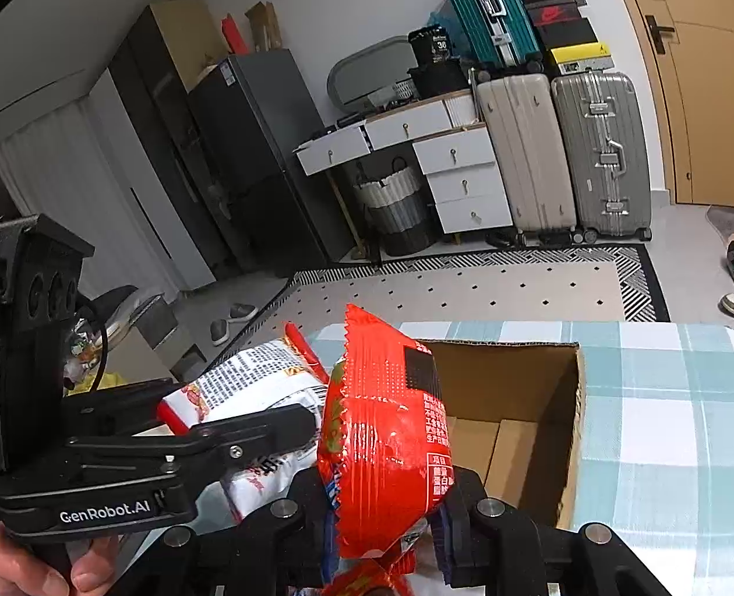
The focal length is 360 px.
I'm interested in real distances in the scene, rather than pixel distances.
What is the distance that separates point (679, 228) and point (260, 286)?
2979 mm

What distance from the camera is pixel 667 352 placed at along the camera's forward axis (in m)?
0.311

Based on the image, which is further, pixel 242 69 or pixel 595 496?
pixel 242 69

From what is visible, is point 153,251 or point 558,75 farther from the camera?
point 153,251

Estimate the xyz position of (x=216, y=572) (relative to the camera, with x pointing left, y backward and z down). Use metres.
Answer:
(0.034, -0.054, 0.057)

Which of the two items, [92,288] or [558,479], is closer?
[558,479]

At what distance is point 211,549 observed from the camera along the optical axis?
5.9 cm

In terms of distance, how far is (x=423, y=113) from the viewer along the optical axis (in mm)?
1692

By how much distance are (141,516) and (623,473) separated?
1.187ft

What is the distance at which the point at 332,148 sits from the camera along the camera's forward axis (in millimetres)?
1998

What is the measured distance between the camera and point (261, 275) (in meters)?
3.064

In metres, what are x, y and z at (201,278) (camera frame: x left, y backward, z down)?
(1.735, -3.469, -0.245)

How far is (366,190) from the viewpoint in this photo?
212.7 centimetres

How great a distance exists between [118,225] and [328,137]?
264.2 cm

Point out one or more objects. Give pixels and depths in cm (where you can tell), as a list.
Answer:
- red snack bag [385,434]: 8.5 cm
- box [566,434]

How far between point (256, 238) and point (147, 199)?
1.486 metres

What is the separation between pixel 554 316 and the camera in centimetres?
121.0

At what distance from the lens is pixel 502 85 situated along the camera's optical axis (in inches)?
55.19
